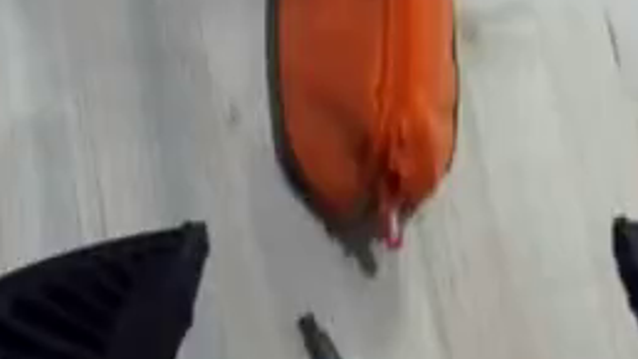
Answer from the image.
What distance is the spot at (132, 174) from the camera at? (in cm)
40.7 centimetres

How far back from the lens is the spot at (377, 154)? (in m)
0.357 metres

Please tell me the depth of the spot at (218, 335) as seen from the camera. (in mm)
400 millimetres

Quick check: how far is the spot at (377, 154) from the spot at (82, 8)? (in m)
0.158 metres

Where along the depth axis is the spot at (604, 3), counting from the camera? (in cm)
48.5 centimetres

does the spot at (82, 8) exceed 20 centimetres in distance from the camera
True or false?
true

